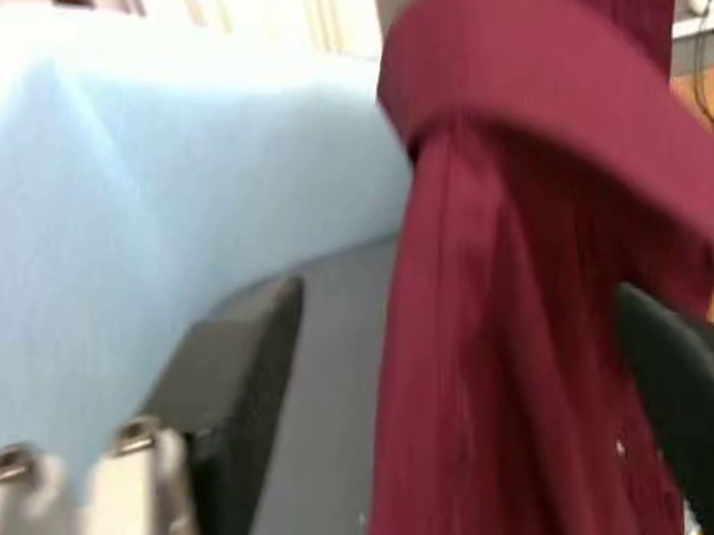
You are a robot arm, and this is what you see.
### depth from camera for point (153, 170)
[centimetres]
The camera is 75.7 cm from point (153, 170).

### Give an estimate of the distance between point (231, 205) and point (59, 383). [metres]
Roughly 0.281 m.

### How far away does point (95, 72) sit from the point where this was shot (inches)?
It's roughly 27.6 in from the lens.

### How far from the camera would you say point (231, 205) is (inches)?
I'd estimate 30.9 in.

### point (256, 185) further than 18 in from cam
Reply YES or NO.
YES

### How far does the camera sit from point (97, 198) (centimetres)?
The camera is 70.9 cm from point (97, 198).

